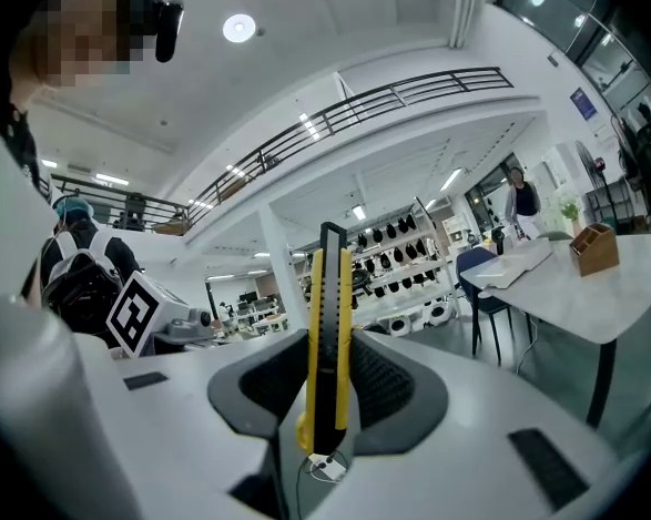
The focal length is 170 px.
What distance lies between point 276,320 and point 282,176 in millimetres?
2754

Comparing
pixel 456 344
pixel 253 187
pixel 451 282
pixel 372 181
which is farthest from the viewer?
pixel 372 181

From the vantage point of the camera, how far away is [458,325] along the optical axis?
155.4cm

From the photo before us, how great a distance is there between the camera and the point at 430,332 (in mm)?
1736

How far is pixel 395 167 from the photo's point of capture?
9.663 ft

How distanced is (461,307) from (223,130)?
19.555ft

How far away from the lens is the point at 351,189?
338.3 centimetres

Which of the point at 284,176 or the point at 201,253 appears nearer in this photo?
the point at 284,176

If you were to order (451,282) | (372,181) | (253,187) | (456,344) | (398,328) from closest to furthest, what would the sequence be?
1. (456,344)
2. (451,282)
3. (398,328)
4. (253,187)
5. (372,181)

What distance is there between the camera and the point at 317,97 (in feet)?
12.54

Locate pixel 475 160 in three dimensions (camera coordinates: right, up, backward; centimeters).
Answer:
(410.1, 268.1, -309.6)

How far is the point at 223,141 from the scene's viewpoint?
3.36 meters

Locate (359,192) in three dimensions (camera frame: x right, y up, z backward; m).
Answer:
(0.798, 1.577, -3.631)

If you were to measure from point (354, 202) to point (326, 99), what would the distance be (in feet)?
11.91

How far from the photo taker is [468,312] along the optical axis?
1706mm

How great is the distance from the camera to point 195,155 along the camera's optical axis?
3384mm

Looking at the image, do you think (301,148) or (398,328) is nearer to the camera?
(398,328)

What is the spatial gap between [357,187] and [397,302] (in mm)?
2509

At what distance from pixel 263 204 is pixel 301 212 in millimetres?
1418

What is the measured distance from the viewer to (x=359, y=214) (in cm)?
400.1

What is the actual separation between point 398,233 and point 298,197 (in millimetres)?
2004

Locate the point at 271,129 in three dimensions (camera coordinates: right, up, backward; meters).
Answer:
(-1.919, 4.440, -4.608)

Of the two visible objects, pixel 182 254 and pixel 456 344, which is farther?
pixel 182 254
